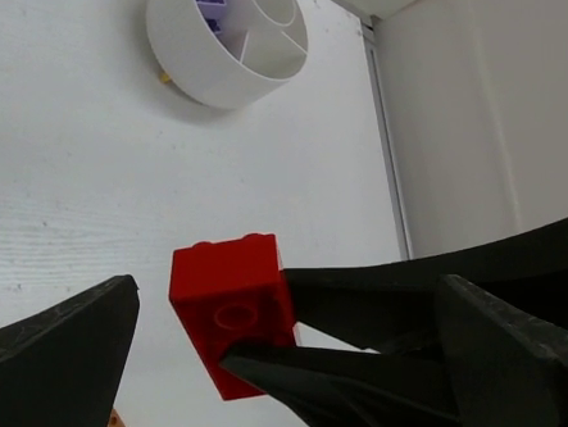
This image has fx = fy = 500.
**Pick the farther one: the spot at [36, 157] or the spot at [281, 125].
A. the spot at [36, 157]
B. the spot at [281, 125]**
B

**Which of the spot at [328, 254] and the spot at [236, 92] is the camera farther from?
A. the spot at [236, 92]
B. the spot at [328, 254]**
B

**Check: the spot at [444, 210] nearer than 150 cm to camera?
A. No
B. Yes**
B

**When you look at this picture and think about how far things are from the camera, which would you say is nearer, the spot at [504, 325] or the spot at [327, 13]?
A. the spot at [327, 13]
B. the spot at [504, 325]**
B

**How far off is the spot at [36, 157] from the spot at [281, 125]?
A. 15.5 cm
B. 55.4 cm
C. 29.3 cm**
C

**What's the as-the-crow-flies distance from the spot at [504, 325] to the spot at [328, 254]?
A. 28.6 cm
B. 51.3 cm
C. 92.0 cm
D. 164.8 cm**
B

